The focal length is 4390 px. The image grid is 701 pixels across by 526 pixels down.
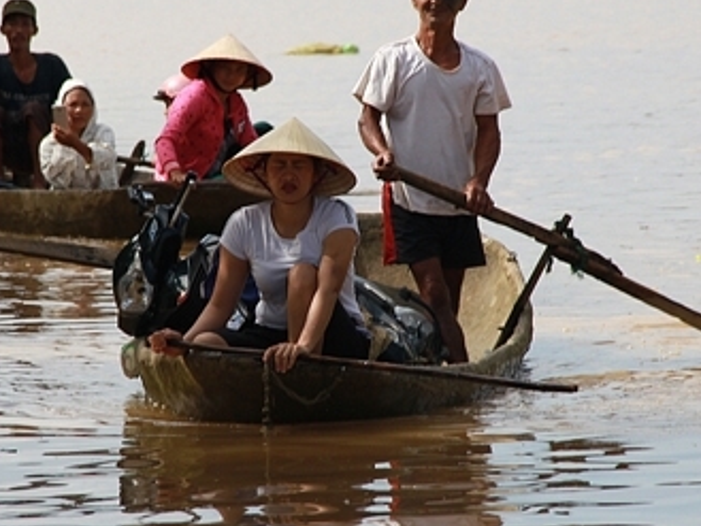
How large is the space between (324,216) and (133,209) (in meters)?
8.91

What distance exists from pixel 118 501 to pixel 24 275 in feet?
29.5

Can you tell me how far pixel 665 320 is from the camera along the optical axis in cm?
1776

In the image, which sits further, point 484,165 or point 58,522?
point 484,165

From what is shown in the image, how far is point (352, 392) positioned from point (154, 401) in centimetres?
120

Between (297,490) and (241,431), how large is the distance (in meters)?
1.50

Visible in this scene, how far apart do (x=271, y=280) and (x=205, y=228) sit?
314 inches

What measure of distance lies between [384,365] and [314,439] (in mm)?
334

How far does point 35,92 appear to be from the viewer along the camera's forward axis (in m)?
24.0

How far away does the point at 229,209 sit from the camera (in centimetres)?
2090

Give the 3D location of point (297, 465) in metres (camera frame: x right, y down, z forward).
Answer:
(-0.15, 0.58, 12.68)

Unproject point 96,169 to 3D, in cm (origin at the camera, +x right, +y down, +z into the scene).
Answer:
(-131, -48, 2260)

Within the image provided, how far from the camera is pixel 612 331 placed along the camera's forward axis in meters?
17.5

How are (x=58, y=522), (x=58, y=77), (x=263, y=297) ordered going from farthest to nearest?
(x=58, y=77) → (x=263, y=297) → (x=58, y=522)

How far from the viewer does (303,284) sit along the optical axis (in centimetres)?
1304

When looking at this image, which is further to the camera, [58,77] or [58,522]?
[58,77]

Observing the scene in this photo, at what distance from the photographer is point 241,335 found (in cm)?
1343

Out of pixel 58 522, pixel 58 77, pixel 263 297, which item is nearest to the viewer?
pixel 58 522

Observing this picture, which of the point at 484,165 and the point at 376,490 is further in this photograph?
the point at 484,165

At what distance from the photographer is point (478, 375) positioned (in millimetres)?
13354

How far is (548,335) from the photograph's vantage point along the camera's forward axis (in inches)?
685

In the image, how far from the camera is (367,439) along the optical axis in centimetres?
1328

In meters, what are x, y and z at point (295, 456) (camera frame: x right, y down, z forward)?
(-0.16, 0.57, 12.88)
